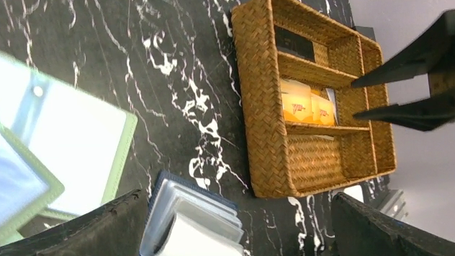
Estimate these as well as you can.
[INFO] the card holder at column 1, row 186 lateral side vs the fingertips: Left.
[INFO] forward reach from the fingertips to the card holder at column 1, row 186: 33 mm.
